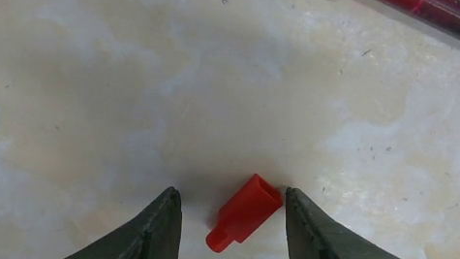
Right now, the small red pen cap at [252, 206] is 11 mm from the gripper tips.
